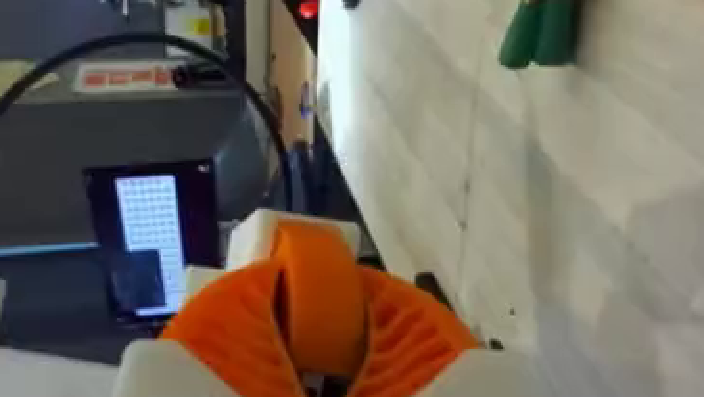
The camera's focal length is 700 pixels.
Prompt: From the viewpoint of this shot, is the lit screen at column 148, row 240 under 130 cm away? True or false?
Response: false

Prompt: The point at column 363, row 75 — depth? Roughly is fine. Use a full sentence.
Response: In this image, the depth of the point at column 363, row 75 is roughly 67 cm.

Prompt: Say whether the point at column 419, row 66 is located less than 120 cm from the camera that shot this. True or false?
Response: true

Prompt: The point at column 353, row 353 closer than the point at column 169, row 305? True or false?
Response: true

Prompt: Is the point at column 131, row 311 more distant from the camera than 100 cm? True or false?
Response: true

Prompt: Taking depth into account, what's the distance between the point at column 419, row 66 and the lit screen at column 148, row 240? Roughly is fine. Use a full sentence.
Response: The vector from the point at column 419, row 66 to the lit screen at column 148, row 240 has a length of 165 cm.

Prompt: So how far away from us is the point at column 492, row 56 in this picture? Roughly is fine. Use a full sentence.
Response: In camera coordinates, the point at column 492, row 56 has a depth of 40 cm.

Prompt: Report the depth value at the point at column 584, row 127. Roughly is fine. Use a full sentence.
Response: Looking through the camera, the point at column 584, row 127 is about 32 cm away.

